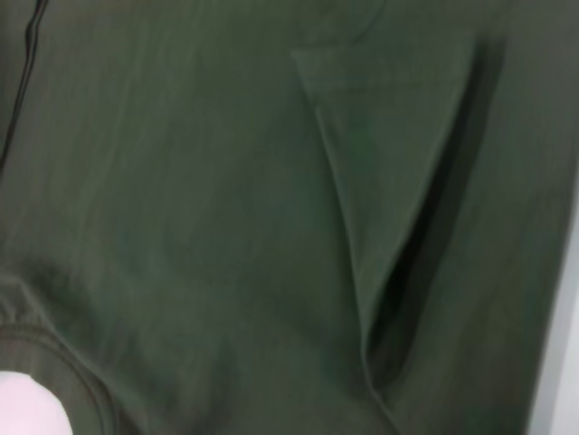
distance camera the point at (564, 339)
19 centimeters
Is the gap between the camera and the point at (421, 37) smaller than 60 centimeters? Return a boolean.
true
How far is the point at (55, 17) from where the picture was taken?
39 centimeters
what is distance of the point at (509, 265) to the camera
21 centimeters
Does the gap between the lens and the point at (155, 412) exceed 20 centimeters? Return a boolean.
true
